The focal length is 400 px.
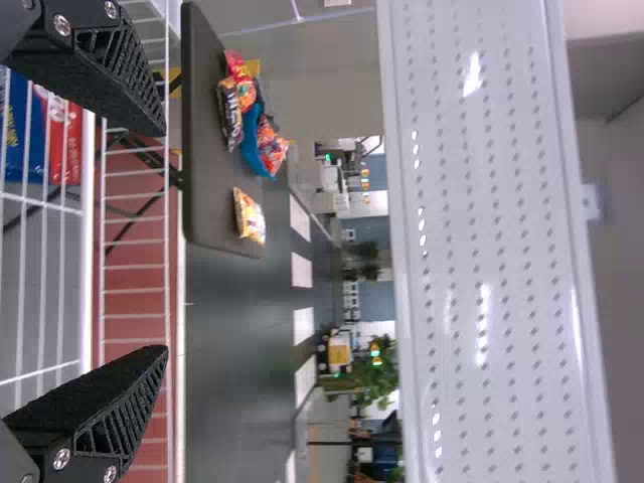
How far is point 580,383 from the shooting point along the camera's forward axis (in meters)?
0.368

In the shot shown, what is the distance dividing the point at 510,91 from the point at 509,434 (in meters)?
0.339

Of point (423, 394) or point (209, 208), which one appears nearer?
point (423, 394)

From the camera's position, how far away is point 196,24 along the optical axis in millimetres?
1238

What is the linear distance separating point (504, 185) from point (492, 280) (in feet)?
0.315

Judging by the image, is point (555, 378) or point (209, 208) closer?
point (555, 378)

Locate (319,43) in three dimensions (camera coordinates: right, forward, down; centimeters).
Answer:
(-3.0, 169.2, -84.0)

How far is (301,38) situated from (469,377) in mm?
1669

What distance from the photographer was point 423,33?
0.421m

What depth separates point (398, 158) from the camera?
0.409 meters

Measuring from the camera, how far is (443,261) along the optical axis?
0.394 meters

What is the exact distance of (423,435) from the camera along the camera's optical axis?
1.230ft

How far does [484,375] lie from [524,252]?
0.126m

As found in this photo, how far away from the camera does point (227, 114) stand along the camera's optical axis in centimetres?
136.8

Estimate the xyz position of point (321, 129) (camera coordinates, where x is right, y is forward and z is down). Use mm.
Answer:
(-29, 2258, -627)

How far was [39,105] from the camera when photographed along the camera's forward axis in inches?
16.58

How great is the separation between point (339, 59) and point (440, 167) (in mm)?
1476

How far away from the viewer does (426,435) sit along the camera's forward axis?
0.375 metres

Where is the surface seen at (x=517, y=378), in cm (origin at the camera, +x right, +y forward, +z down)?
(18.1, 37.4, 13.3)

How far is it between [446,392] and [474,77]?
0.320 m
